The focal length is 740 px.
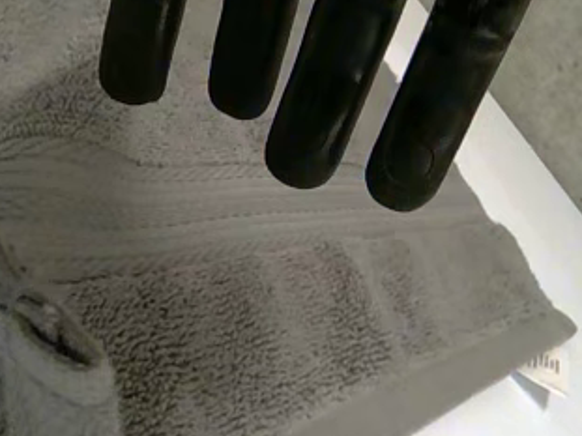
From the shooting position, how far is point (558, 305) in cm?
47.3

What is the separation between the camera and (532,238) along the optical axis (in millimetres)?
524

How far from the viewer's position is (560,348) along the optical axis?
422 millimetres

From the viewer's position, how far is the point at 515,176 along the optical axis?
1.950ft

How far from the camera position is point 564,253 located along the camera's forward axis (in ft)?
1.818

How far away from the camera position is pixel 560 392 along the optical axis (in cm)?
38.3
